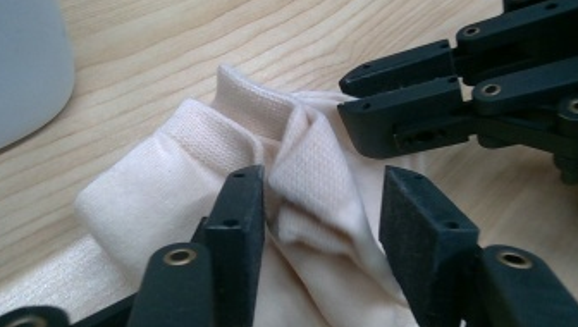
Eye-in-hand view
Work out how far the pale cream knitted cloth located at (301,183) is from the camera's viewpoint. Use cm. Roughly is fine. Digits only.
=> 9
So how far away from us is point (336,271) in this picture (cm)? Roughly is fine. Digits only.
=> 10
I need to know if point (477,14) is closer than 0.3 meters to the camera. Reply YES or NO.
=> YES
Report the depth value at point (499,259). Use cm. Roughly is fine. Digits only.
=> 7
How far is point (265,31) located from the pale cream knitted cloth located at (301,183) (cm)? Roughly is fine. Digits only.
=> 12
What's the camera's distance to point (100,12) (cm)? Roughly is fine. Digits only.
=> 17
